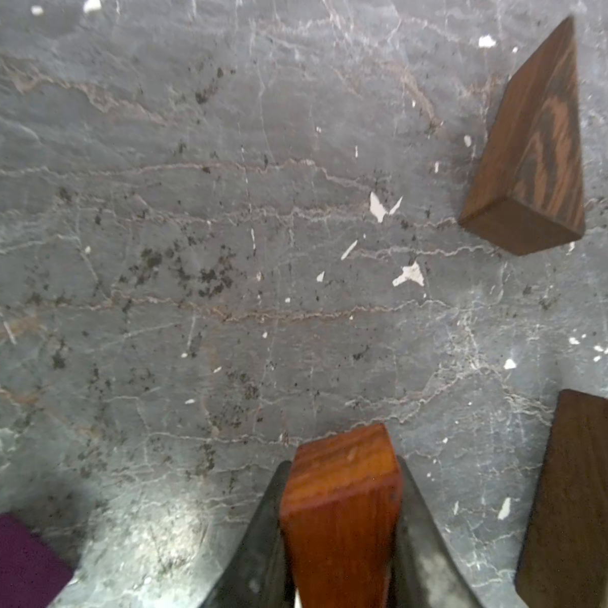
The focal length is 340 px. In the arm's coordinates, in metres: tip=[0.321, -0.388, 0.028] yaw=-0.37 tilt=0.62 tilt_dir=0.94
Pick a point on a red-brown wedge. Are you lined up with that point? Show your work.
Red-brown wedge: at (340, 525)
Where the gripper would land if lowered vertically: (340, 482)
Offset right in the image ≈ -0.005 m
Offset up in the image ≈ 0.005 m (measured in the arm's xy plane; from this camera angle, the point appears below the landing spot)
Image right, in the arm's axes = (cos(yaw), sin(yaw)) = (cos(-0.37), sin(-0.37)) = (0.932, -0.362)
Image up, in the arm's axes = (-sin(yaw), cos(yaw)) = (0.362, 0.932)
Move = offset right · image right + offset up · image up = -0.005 · (0.932, -0.362) + 0.005 · (0.362, 0.932) = (-0.003, 0.006) m
New position = tip + move = (0.321, -0.388) + (-0.003, 0.006) = (0.318, -0.382) m
Distance to move = √((-0.003)² + 0.006²) = 0.007 m
Lined up (within 0.02 m)? 0.007 < 0.02, so yes
